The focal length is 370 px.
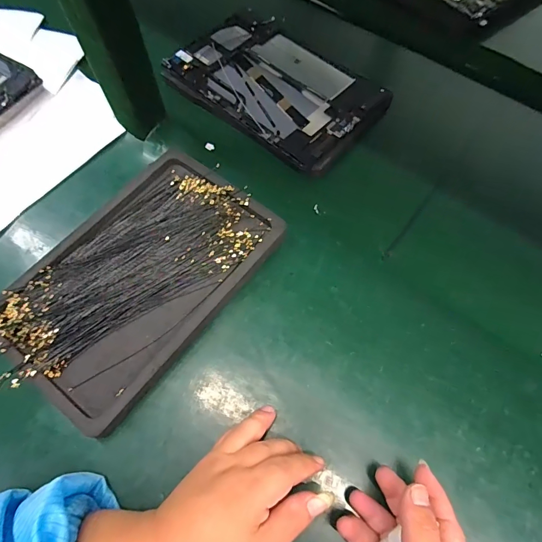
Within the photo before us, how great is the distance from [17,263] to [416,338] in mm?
388

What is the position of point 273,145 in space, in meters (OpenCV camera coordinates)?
(0.003, -0.138, 0.416)

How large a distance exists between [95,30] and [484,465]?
0.47 meters

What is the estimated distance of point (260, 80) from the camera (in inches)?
18.07

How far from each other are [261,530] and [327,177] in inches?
13.09

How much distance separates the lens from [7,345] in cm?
30.0

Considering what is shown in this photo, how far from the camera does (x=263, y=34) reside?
0.49m

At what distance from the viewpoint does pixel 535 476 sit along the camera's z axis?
11.08 inches

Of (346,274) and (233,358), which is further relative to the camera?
(346,274)

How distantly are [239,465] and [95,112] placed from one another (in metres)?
0.46

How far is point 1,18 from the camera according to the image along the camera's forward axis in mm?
500

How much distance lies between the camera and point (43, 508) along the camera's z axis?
199 millimetres

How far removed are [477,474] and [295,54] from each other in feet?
1.61

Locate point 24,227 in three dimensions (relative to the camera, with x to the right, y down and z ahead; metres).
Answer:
(-0.249, -0.043, 0.373)

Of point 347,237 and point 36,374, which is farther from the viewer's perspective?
point 347,237

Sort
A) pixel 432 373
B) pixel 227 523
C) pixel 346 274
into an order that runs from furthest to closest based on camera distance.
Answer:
pixel 346 274, pixel 432 373, pixel 227 523

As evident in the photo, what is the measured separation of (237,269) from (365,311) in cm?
12.6

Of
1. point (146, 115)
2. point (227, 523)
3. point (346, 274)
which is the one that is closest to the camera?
point (227, 523)

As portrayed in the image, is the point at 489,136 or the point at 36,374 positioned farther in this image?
the point at 489,136

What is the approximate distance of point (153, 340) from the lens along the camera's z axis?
0.32 m

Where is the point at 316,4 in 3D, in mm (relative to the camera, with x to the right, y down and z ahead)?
(67, -388, 562)

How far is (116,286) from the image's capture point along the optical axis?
0.33m

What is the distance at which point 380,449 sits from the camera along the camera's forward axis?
0.29 m
